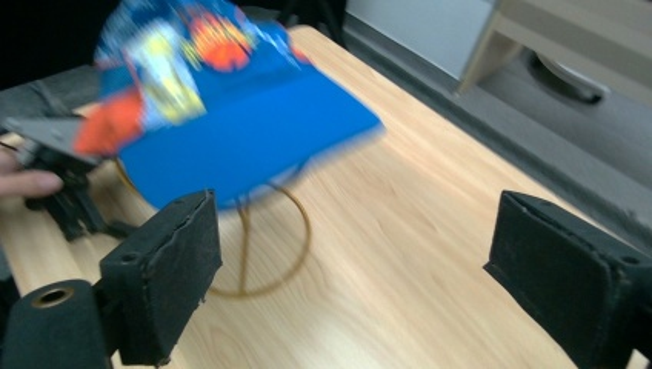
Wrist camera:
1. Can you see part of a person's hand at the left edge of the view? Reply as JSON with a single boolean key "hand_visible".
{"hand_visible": true}
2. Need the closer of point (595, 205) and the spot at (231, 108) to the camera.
spot at (231, 108)
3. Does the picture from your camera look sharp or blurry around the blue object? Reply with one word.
Blurry
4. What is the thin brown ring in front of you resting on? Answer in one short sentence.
The thin brown ring is on the light wooden table.
